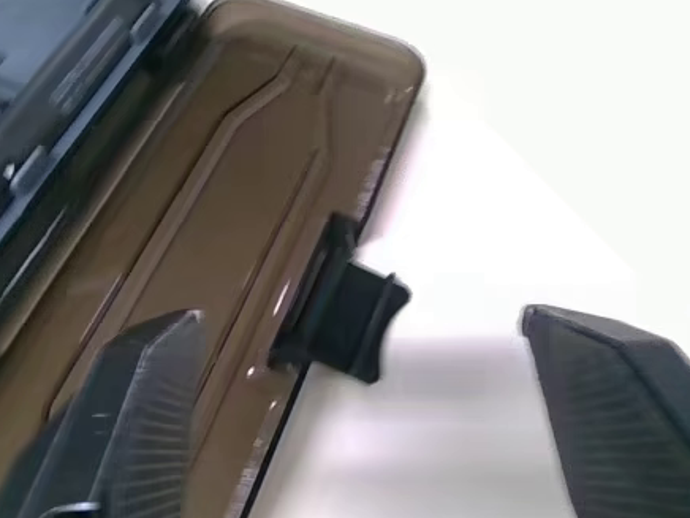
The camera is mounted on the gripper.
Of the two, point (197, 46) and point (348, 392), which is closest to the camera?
point (348, 392)
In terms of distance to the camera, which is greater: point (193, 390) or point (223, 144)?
point (223, 144)
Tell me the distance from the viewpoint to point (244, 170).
19.5 centimeters
